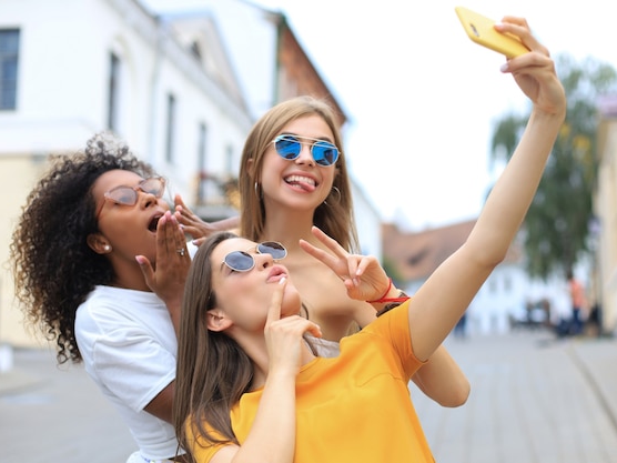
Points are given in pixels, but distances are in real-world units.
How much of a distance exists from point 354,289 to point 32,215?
1215mm

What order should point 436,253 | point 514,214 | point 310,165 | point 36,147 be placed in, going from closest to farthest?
point 514,214 → point 310,165 → point 36,147 → point 436,253

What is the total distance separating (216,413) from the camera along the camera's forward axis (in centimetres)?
194

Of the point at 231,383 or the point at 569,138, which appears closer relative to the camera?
the point at 231,383

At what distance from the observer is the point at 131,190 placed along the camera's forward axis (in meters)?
2.48

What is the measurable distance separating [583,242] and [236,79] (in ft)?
48.5

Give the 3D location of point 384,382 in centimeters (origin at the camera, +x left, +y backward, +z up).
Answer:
(-18, -188, -36)

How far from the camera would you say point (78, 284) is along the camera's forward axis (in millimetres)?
2570

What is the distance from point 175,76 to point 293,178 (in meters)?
22.9

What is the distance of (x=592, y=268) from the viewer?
111 ft

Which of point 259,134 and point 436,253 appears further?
point 436,253

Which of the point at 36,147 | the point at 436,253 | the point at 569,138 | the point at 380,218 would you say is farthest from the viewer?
the point at 436,253

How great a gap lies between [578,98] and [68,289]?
99.3 ft

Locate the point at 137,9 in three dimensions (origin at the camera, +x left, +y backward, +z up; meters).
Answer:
(4.52, -21.20, 5.86)

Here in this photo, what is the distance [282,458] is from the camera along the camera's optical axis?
5.72 ft

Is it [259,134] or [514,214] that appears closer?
[514,214]

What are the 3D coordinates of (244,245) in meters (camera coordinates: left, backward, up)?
(0.17, -2.14, -0.04)

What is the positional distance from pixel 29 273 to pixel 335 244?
1160 millimetres

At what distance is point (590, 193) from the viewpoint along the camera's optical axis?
101ft

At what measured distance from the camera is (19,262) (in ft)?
8.83

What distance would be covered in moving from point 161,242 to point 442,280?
2.80 ft

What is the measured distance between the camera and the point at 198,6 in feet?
98.0

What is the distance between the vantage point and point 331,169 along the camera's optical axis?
2353 millimetres
